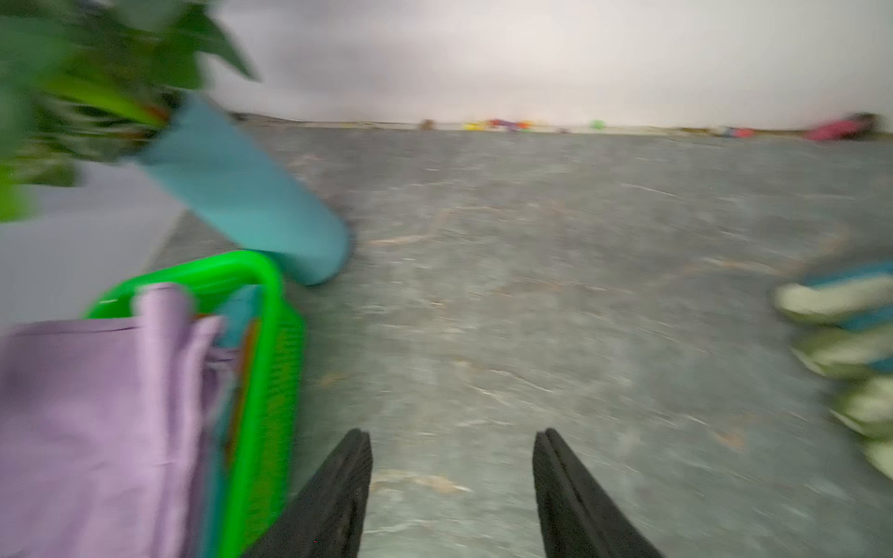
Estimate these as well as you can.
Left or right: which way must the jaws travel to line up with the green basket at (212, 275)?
Left.
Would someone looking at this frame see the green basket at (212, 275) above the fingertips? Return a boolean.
True.
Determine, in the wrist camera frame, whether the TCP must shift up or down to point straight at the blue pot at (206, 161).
Up.
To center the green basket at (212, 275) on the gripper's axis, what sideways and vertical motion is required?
25.8 centimeters to the left, 6.6 centimeters down.
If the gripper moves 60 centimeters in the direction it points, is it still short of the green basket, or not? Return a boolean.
False
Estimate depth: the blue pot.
About 26.1 centimeters.
